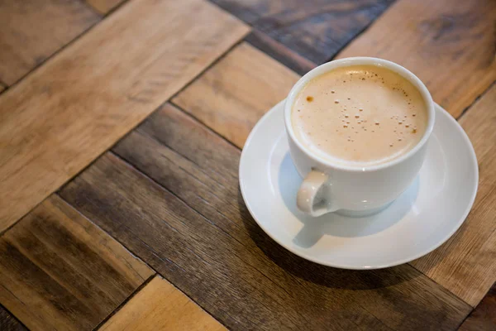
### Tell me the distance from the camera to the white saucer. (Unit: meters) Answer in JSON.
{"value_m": 0.529}

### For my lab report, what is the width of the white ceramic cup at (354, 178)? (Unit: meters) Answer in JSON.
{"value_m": 0.082}

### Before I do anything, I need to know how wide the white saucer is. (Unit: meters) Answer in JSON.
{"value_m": 0.146}

